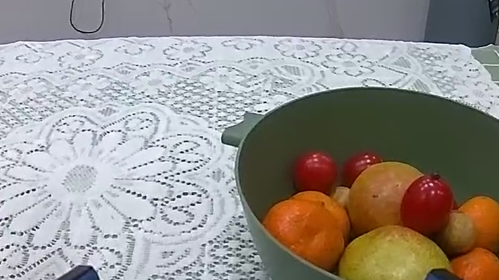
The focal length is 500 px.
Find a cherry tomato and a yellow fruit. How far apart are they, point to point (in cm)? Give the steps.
Cherry tomato: at (428, 202), depth ≈ 26.3 cm
Yellow fruit: at (390, 259), depth ≈ 24.1 cm
Difference across the image ≈ 3.7 cm
Depth difference = 26.3 − 24.1 = 2.2 cm
Distance = √(difference across the image² + depth difference²) = √(3.7² + 2.2²) = 4.3 cm
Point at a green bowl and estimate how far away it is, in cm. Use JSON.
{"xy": [431, 133], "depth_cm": 34.9}
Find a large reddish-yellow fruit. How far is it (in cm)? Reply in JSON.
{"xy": [376, 193], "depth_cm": 29.9}
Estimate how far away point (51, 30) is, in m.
1.645
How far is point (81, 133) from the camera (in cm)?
44.6
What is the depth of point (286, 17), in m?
1.663
